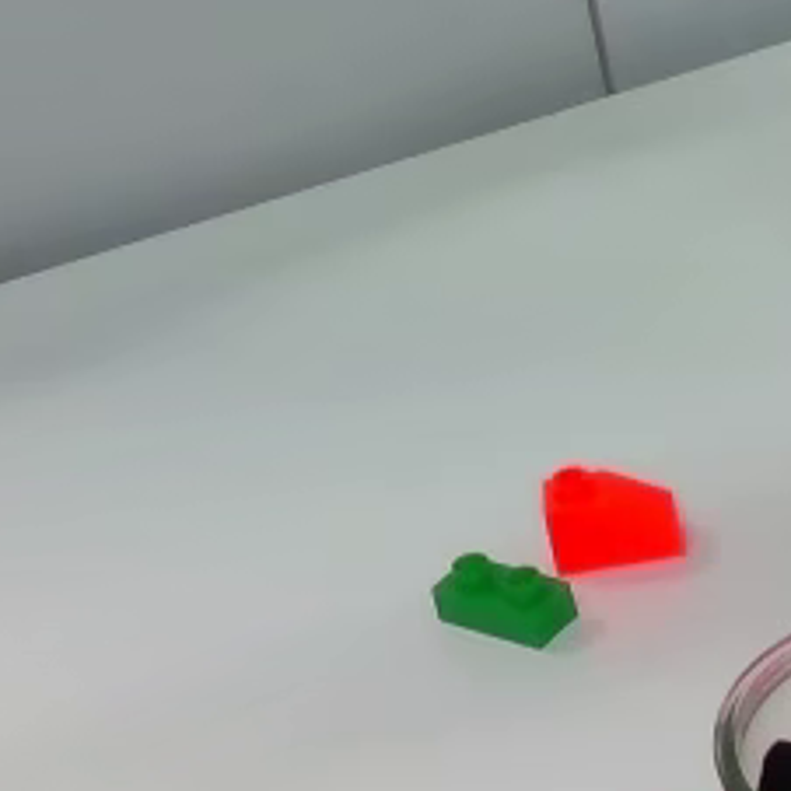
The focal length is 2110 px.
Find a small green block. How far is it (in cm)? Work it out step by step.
Position in the image: (505, 603)
Opposite edges: (440, 582), (572, 618)
Span in the image = sqrt((572 - 440)**2 + (618 - 582)**2) = 137 px
Physical span ~ 3.4 cm
Depth = focal length * physical span / span in the image = 2110 * 3.4 / 137 = 52.4 cm
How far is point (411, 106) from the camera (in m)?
0.860
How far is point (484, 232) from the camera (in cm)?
73.8
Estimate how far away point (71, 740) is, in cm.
51.4
